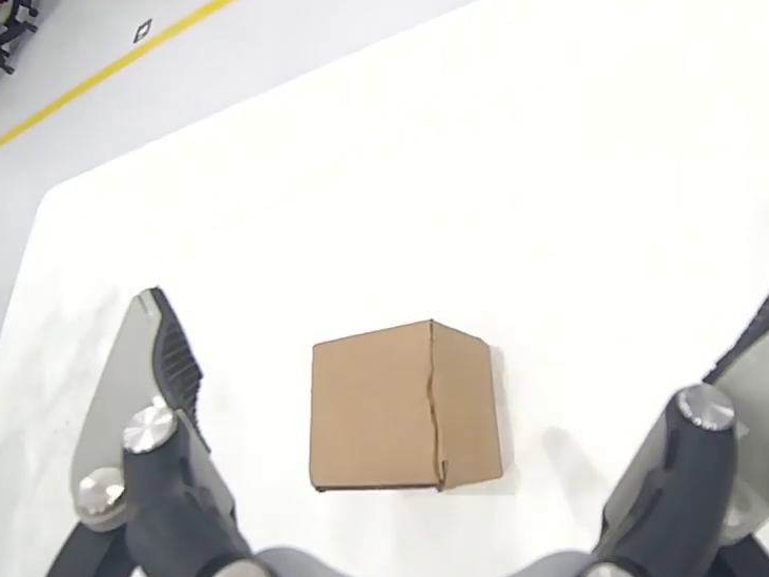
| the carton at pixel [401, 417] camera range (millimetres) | 260 |
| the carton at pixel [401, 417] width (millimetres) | 112 |
